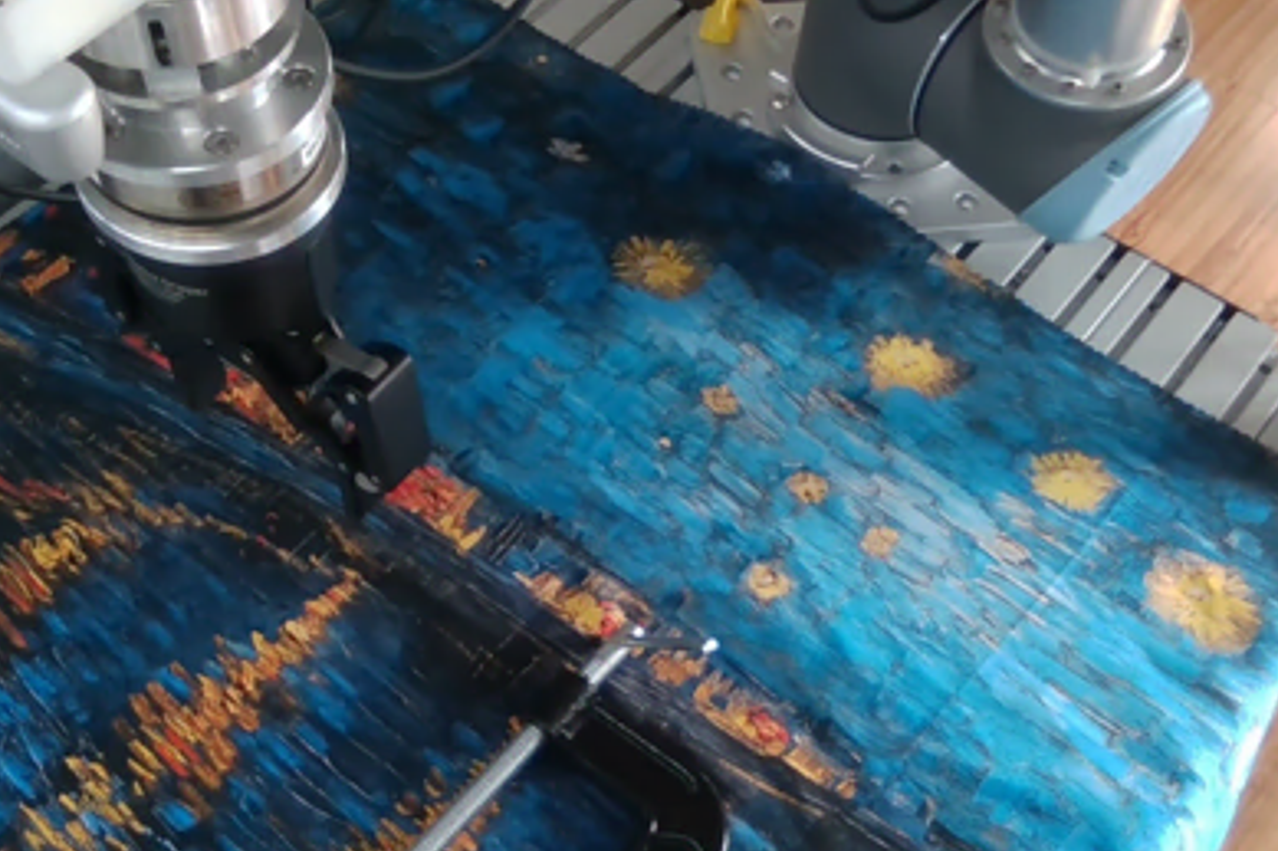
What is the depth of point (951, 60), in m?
0.895
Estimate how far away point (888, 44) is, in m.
0.919
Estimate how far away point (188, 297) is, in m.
0.516
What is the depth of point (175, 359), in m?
0.630
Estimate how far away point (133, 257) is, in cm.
51.7
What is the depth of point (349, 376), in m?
0.541
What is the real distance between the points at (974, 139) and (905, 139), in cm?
9.9
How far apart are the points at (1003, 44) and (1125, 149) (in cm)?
8.9
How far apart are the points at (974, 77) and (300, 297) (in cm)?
52.3
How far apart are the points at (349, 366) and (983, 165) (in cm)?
51.8
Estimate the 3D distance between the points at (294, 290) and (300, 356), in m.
0.031
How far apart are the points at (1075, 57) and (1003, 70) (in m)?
0.045
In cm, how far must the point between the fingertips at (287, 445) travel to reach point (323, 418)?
7.6
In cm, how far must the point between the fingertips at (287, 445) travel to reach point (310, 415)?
7.8
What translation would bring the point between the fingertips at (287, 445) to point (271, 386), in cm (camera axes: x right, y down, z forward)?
0.9, -1.5, -8.1
